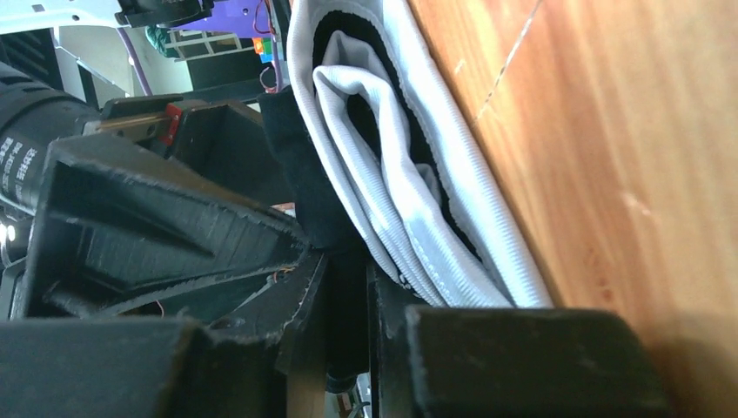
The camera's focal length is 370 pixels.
<question>Find the ribbed white-grey waistband and give the pixel. Not visible? Then just say "not visible".</question>
<answer>(409, 200)</answer>
<question>What's the camera's distance to the spot at pixel (450, 175)? Round it.</question>
<answer>approx. 7 cm</answer>
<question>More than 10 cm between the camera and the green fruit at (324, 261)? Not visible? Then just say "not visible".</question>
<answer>not visible</answer>
